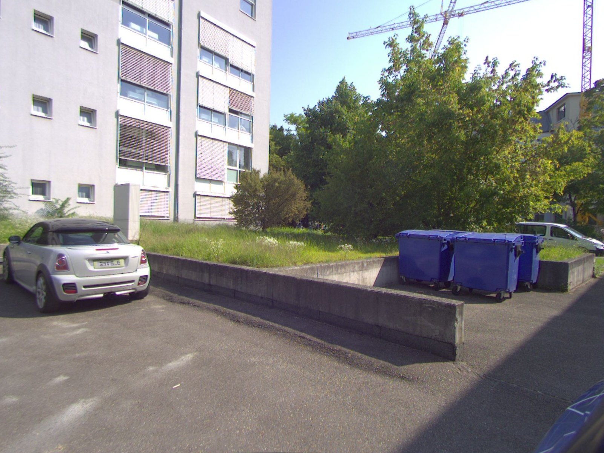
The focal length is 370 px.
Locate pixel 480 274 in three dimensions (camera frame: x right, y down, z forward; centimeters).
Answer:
(374, 97, 813)

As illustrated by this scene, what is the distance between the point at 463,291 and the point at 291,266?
14.5ft

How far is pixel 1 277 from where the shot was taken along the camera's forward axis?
747cm

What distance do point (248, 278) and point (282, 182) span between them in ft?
38.5

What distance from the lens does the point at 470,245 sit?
27.1ft

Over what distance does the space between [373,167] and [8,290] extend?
35.9 feet

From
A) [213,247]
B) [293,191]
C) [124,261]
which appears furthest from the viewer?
[293,191]

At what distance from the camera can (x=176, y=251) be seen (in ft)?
27.7

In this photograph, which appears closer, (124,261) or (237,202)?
(124,261)

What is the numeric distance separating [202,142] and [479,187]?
1367cm

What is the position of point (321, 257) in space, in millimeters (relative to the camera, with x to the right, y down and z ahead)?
(407, 650, 8316)

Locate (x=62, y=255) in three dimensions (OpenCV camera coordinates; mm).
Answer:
(-3651, 423, 5504)

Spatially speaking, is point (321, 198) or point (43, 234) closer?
point (43, 234)

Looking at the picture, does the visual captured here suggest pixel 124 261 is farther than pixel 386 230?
No

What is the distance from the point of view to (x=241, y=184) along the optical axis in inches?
726

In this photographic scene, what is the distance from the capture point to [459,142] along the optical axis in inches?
473

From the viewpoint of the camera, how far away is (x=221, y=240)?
9.24 metres

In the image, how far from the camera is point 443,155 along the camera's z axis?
42.2ft

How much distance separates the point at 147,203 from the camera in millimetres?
17249

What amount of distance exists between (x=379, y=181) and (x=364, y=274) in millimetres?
5317

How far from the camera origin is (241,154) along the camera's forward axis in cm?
2601

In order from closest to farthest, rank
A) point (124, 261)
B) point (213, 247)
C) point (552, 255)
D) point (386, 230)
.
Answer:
1. point (124, 261)
2. point (213, 247)
3. point (552, 255)
4. point (386, 230)

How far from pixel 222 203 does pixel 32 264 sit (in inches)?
605
